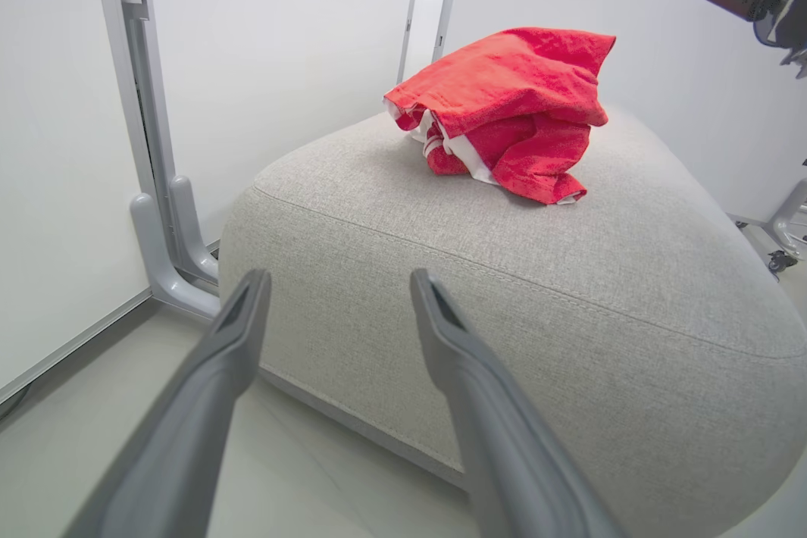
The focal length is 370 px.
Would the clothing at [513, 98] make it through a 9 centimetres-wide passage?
no
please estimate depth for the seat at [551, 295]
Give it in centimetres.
The camera is separated from the seat at [551, 295] by 27.8 centimetres.
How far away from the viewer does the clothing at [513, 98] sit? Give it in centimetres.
The clothing at [513, 98] sits 30.9 centimetres from the camera.
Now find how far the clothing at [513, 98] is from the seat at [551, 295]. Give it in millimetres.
The seat at [551, 295] and the clothing at [513, 98] sit about 164 millimetres from each other.
